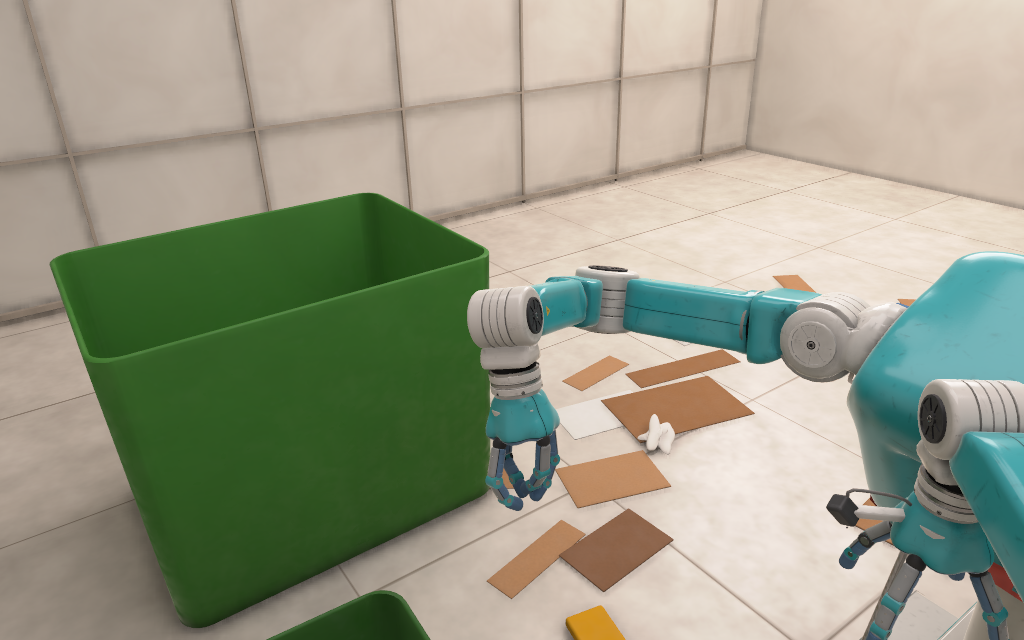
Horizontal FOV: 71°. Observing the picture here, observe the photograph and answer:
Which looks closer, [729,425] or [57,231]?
[729,425]

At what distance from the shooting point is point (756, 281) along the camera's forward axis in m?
2.792

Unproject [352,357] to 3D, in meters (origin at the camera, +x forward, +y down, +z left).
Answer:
(1.338, 0.069, 0.295)

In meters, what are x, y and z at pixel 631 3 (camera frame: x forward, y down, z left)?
(3.756, -1.642, -0.620)

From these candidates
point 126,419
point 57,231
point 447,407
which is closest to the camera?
point 126,419

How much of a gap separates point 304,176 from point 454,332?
6.222 ft

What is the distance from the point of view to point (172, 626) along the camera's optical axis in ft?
4.546

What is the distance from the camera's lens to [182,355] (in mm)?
1150

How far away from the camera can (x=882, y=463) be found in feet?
2.631

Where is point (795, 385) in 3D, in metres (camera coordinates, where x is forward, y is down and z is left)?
(2.112, 0.191, -0.827)

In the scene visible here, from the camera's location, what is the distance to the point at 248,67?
9.162 ft

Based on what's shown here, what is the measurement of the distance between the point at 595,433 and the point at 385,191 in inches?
72.58

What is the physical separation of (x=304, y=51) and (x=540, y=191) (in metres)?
1.391

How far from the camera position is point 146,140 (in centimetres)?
267.8

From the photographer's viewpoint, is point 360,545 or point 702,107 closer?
point 360,545

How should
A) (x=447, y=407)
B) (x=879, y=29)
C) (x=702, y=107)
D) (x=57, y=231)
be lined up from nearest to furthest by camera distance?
1. (x=447, y=407)
2. (x=57, y=231)
3. (x=879, y=29)
4. (x=702, y=107)

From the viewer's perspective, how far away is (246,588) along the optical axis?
139.6 cm

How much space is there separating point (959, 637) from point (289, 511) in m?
1.129

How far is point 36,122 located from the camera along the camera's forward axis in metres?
2.465

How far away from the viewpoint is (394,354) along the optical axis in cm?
139.1

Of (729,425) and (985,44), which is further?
(985,44)

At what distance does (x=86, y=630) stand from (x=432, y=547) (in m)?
0.673

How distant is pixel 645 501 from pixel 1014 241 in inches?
97.04
